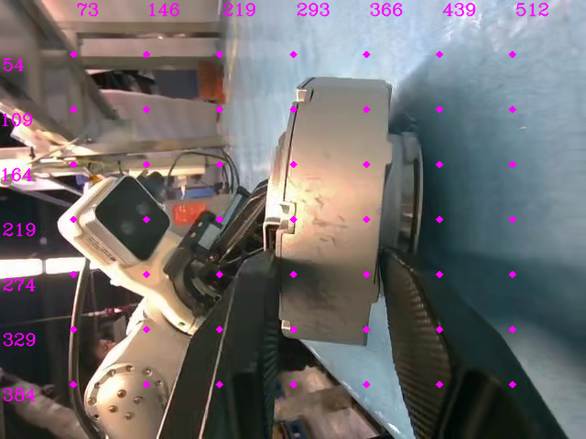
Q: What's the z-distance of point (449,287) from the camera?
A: 2.9 inches.
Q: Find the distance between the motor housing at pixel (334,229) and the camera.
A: 3.5 inches.
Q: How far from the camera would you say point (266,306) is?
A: 2.9 inches.
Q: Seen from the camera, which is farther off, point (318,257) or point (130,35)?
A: Point (130,35).
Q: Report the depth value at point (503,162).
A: 3.7 inches.
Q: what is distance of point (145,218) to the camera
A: 8.0 inches.
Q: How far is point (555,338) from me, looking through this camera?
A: 3.3 inches.
